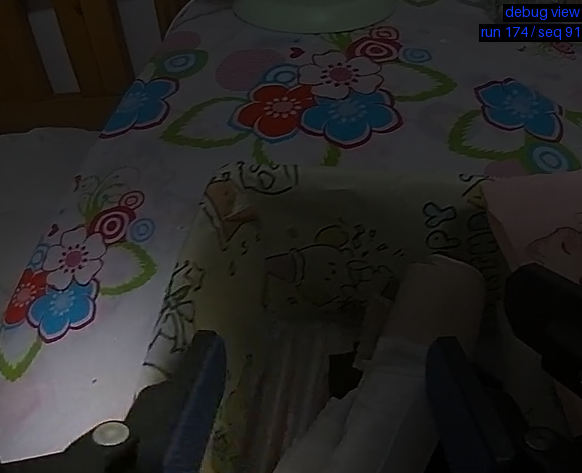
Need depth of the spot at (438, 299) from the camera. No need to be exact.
13 cm.

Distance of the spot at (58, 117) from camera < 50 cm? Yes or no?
No.

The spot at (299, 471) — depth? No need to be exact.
12 cm.

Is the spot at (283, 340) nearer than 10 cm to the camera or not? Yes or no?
No.

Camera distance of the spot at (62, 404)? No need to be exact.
20 cm.

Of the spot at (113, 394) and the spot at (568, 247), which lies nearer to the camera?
The spot at (568, 247).

